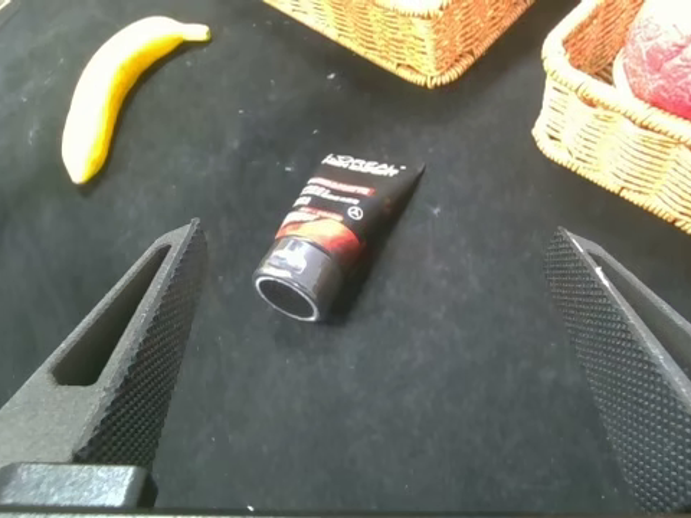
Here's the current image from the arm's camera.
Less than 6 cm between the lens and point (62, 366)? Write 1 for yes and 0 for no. 0
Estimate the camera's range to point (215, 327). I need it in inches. Depth: 12.2 in.
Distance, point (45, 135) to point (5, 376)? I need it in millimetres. Roughly 237 mm in a straight line.
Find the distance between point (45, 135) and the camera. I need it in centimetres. Somewhere near 44.8 cm.
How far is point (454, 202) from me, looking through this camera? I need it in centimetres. Close to 30.1 cm.
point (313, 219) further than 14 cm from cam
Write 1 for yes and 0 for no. 1
